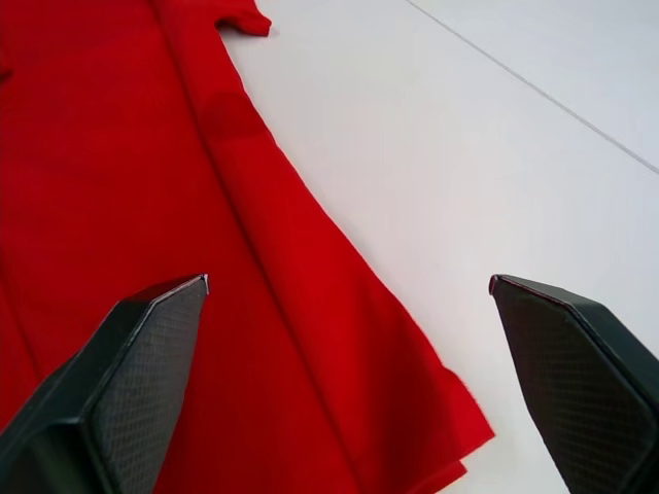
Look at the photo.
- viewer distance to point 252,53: 281 mm
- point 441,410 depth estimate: 129 mm
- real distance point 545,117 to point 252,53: 200 mm
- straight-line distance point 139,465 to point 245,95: 210 mm
